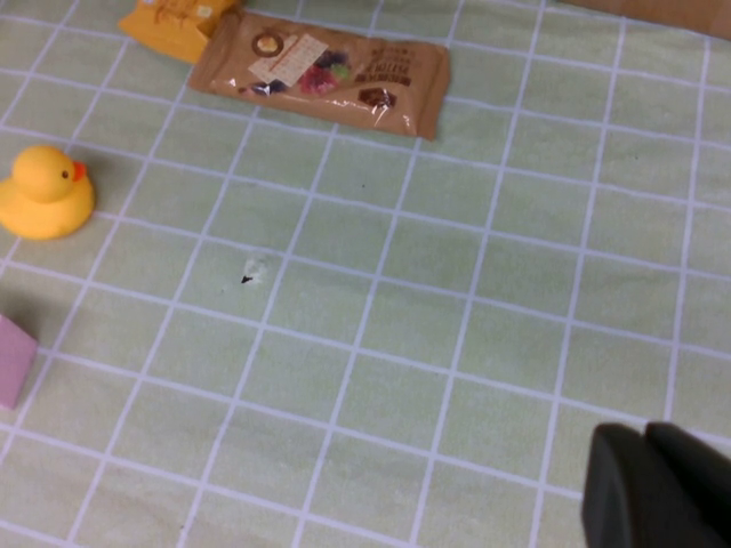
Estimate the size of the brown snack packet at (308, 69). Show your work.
Actual size ≈ 14.1 cm
Opposite edges: (204, 51), (445, 94)
Apparent size = √((445 − 204)² + (94 − 51)²) = 245 px
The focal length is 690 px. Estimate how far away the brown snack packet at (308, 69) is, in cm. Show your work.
Distance from the camera = focal length × actual size / apparent size = 690 × 14.1 / 245 = 39.7 cm
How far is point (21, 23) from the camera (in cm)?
44.1
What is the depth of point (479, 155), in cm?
37.7
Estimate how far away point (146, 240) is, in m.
0.367
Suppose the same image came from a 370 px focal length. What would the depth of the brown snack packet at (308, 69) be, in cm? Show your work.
Distance from the camera = focal length × actual size / apparent size = 370 × 14.1 / 245 = 21.3 cm
